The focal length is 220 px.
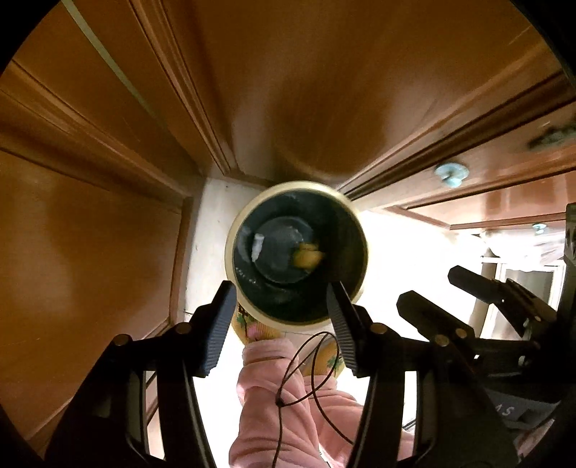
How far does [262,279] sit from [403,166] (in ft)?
1.308

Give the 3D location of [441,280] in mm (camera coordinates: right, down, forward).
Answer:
(554, 180, 631)

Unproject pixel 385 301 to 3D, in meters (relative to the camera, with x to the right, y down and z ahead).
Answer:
(0.310, 0.219, 0.605)

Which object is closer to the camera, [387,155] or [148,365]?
[148,365]

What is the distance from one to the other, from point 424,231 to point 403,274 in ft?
0.507

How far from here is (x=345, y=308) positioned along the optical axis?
3.63 inches

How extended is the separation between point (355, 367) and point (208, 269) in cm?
55.1

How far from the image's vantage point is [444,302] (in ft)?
2.072

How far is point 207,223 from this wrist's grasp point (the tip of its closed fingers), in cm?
47.8

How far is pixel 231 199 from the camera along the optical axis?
1.870ft

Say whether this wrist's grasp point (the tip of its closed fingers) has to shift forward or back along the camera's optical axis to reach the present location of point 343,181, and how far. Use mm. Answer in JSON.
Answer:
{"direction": "forward", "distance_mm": 207}

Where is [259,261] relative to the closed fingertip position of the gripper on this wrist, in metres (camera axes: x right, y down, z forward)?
(-0.058, 0.046, 0.417)

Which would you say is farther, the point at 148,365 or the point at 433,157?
the point at 433,157

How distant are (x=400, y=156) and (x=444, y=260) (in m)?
0.645

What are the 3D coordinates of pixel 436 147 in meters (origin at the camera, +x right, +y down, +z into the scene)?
(0.139, -0.074, 0.160)

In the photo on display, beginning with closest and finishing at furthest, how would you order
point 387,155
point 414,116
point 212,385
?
1. point 414,116
2. point 387,155
3. point 212,385

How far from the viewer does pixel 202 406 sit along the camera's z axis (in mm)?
537

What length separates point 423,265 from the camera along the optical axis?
622mm

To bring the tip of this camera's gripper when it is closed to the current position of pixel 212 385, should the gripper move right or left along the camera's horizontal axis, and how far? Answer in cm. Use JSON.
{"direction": "left", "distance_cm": 21.9}

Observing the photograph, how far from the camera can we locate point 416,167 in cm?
20.7

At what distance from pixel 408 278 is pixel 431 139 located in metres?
0.582

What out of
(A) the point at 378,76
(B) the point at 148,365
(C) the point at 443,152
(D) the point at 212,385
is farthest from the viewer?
(D) the point at 212,385

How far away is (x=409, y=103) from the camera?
4.71 inches

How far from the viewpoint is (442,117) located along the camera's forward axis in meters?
0.117

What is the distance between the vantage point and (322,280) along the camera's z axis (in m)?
0.490

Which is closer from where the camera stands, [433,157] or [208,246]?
[433,157]

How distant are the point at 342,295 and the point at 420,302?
53mm
